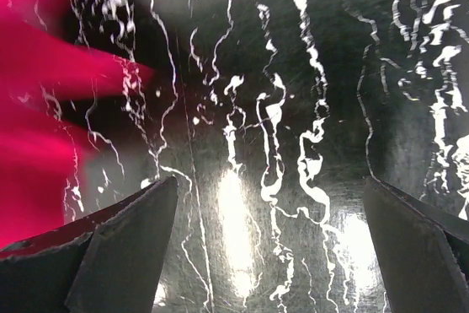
How far across, left or right, is the red cloth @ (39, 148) from the jaws, in centimetres? No need to be exact. 26 centimetres left
How far must I push the gripper forward so the fingertips line up with the red cloth, in centimetres? No need to be exact. 15 centimetres
